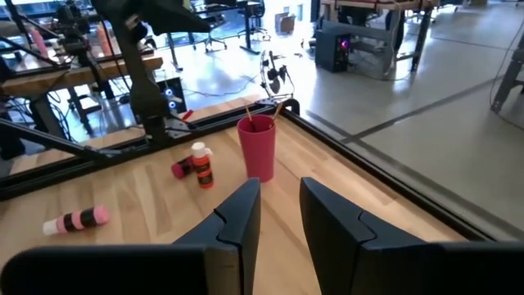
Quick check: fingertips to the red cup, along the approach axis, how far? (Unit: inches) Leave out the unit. 15.5
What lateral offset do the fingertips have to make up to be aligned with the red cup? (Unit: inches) 0.6 to the left
